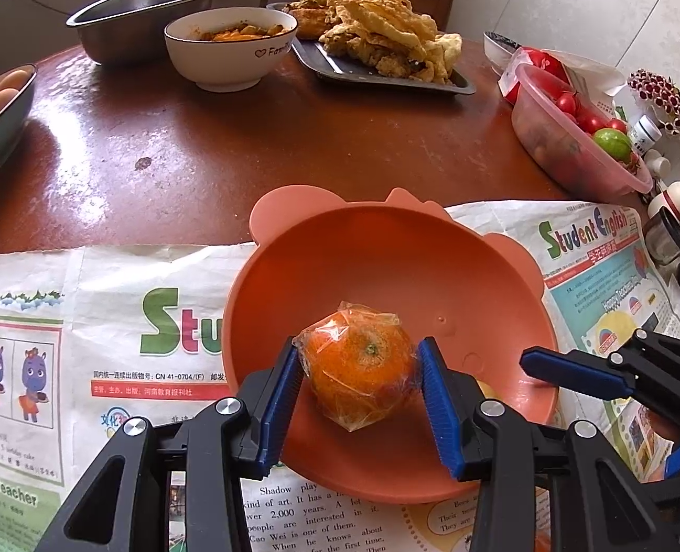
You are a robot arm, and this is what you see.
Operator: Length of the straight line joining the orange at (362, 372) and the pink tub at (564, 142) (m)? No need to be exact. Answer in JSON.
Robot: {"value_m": 0.29}
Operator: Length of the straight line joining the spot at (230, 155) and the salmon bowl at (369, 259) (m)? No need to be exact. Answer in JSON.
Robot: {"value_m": 0.12}
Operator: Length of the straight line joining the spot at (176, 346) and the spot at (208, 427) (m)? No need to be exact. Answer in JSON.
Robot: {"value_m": 0.07}
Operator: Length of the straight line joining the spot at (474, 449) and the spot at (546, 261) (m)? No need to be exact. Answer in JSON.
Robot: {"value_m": 0.19}
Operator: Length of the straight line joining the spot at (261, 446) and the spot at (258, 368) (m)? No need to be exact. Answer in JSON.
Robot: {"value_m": 0.05}
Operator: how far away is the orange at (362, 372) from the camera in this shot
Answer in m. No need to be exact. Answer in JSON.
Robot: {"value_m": 0.10}
